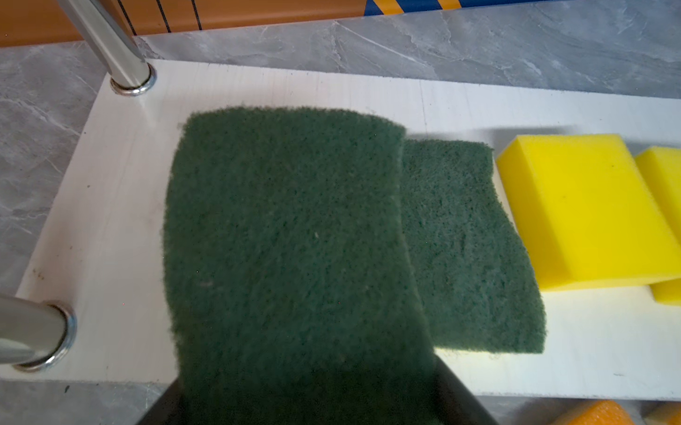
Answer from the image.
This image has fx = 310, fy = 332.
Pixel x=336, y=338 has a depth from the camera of 8.4 cm.
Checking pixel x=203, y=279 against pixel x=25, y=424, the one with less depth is pixel x=203, y=279.
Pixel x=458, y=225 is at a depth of 17.7 cm.
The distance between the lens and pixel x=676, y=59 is 40.1 cm.
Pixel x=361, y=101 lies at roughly 23.0 cm from the camera.
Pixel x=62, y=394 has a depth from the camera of 19.4 cm.
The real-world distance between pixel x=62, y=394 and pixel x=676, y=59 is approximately 67.7 cm.
